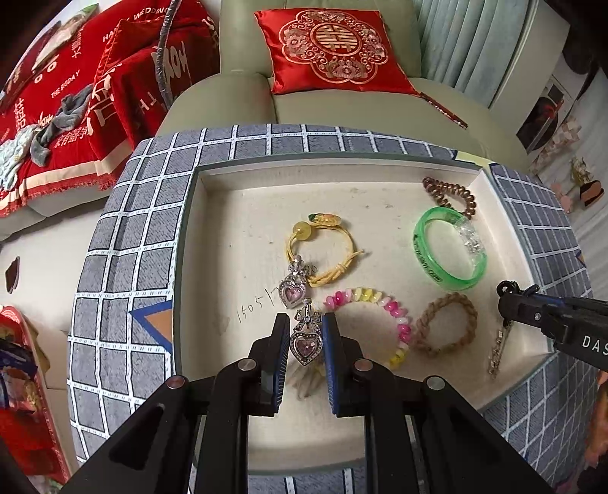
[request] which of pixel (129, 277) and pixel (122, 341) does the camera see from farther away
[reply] pixel (129, 277)
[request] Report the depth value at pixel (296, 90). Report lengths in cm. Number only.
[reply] 47.4
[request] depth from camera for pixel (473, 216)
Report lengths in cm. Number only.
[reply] 19.9
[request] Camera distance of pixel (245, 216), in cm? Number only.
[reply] 17.9
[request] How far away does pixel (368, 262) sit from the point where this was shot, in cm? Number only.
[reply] 16.8
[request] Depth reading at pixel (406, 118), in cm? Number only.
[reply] 42.1
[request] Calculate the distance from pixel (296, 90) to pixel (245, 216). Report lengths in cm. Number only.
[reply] 48.6
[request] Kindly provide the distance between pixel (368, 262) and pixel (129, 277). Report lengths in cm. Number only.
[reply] 19.4
